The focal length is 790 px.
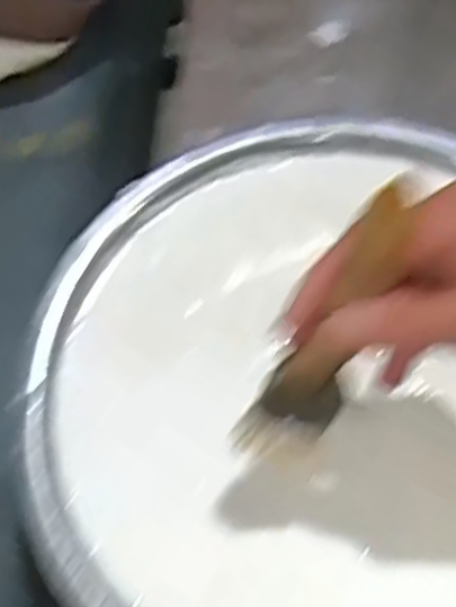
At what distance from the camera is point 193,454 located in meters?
0.407

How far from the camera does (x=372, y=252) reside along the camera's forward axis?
11.12 inches

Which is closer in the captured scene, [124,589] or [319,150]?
[124,589]

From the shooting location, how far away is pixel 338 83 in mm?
641

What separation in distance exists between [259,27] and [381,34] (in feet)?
0.331

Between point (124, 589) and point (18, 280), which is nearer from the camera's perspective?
point (124, 589)

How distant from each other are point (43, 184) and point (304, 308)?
380 mm

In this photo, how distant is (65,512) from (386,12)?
44.5 centimetres

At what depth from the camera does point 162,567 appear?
1.238ft

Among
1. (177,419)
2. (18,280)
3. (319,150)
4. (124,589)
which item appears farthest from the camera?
(18,280)

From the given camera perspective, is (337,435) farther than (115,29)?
No

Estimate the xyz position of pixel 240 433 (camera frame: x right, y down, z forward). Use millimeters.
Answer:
(5, 56, 338)

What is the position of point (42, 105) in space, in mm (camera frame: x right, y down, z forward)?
(-139, -148, 621)

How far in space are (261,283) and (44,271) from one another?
8.24 inches

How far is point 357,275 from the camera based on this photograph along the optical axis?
288 mm

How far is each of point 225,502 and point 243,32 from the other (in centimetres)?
42.8

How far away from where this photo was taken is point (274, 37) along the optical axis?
65.7cm

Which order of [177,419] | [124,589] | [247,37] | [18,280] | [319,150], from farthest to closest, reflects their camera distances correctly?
1. [247,37]
2. [18,280]
3. [319,150]
4. [177,419]
5. [124,589]

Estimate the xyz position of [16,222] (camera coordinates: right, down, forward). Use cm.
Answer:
(-15.8, -5.9, 60.8)

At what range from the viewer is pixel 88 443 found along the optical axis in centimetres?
41.1

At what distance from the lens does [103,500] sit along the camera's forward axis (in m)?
0.397

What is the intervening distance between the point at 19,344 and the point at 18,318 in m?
0.020

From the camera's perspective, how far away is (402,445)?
381 millimetres
